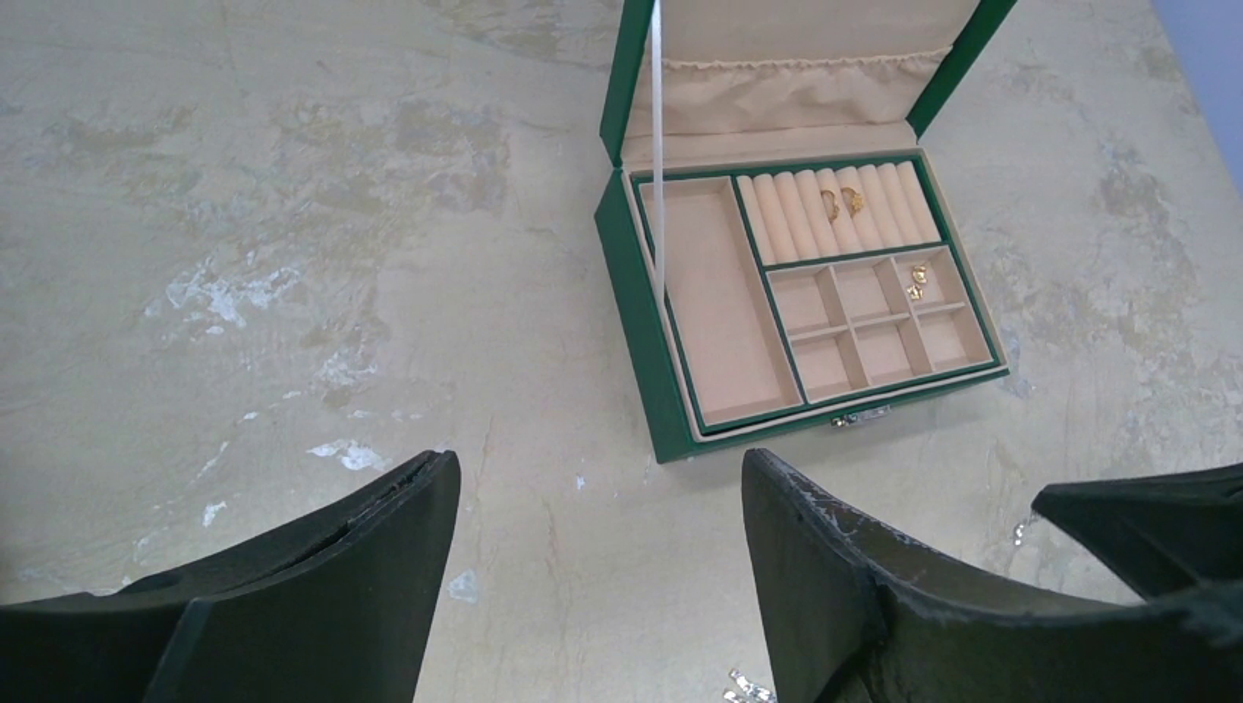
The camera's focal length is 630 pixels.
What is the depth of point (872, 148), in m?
0.42
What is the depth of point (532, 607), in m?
0.34
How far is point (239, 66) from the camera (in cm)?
38.9
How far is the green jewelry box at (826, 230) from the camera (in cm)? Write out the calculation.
Actual size ≈ 24.0 cm
Endpoints: (598, 230), (954, 230)
Size in the image = 954 - 598 = 356 px
Distance = focal length × actual size / size in the image = 630 × 24.0 / 356 = 42.5 cm
